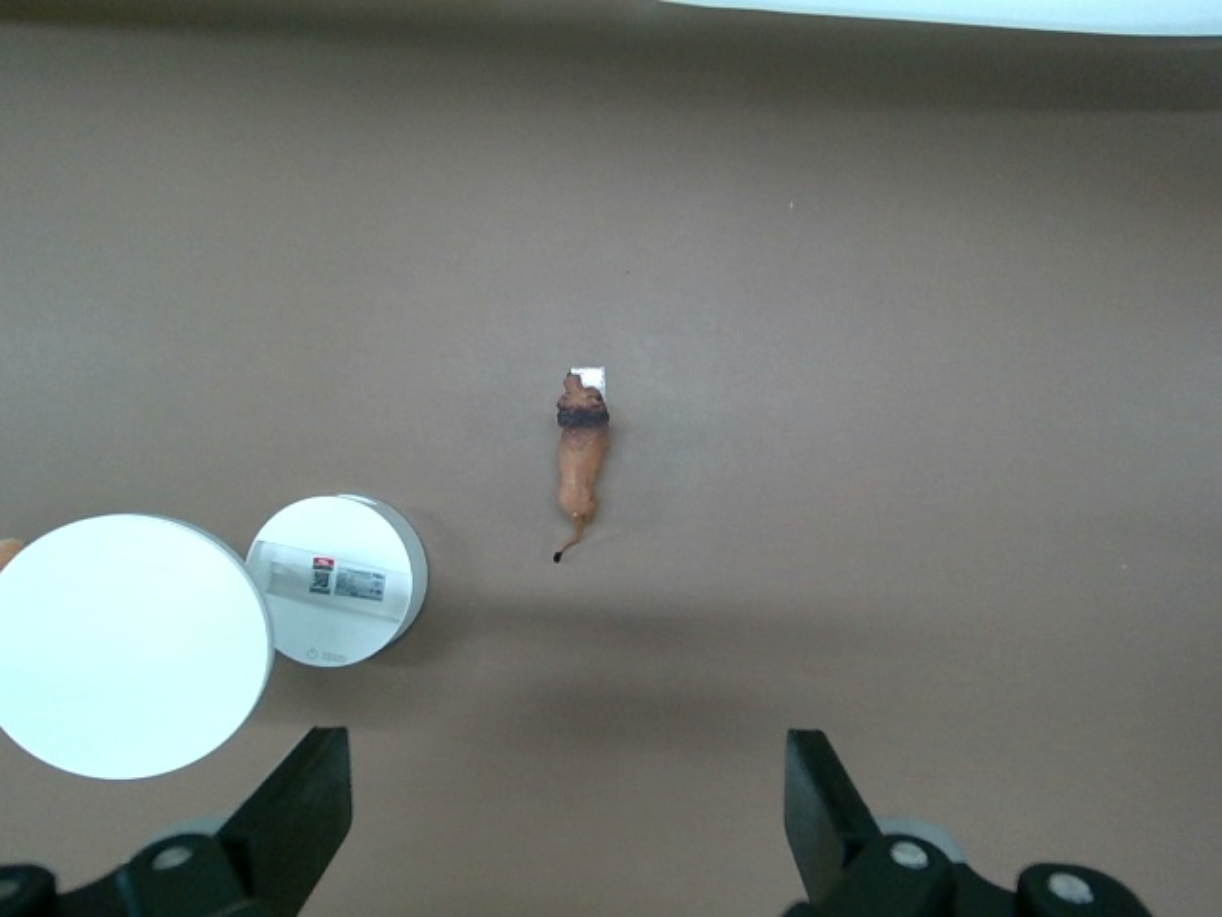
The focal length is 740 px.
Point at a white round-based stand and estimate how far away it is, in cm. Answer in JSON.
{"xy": [138, 654], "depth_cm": 32.3}
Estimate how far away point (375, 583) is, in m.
0.504
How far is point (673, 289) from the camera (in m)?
0.529
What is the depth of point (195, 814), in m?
0.536
